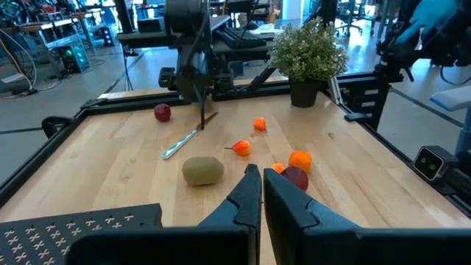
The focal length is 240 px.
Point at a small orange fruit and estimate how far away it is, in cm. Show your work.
Pixel: (299, 160)
Edge pixels: (290, 155), (311, 164)
Span in pixels = sqrt((311 - 290)^2 + (164 - 155)^2) = 23 px
True span: about 3.8 cm
Depth = focal length * true span / span in pixels = 240 * 3.8 / 23 = 39.7 cm
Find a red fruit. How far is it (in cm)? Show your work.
Pixel: (293, 173)
Edge pixels: (286, 168), (308, 184)
Span in pixels = sqrt((308 - 286)^2 + (184 - 168)^2) = 27 px
True span: about 3.9 cm
Depth = focal length * true span / span in pixels = 240 * 3.9 / 27 = 34.7 cm
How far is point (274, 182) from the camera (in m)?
0.089
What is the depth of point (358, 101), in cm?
78.1
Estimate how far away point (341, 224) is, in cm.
5.9
